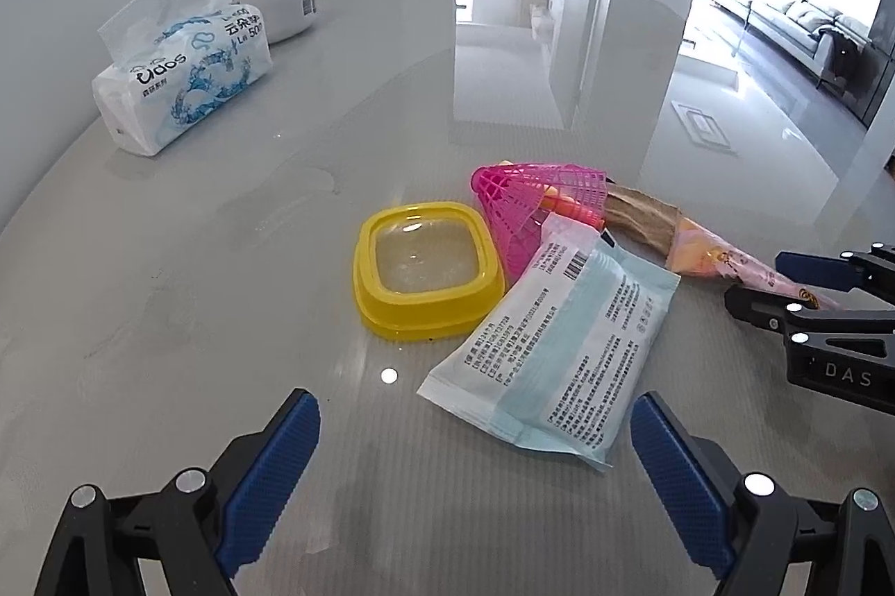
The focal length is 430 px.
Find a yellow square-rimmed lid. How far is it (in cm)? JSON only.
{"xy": [427, 273], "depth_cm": 19.5}
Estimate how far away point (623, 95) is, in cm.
35.7
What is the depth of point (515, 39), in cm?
43.6
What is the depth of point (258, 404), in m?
0.157
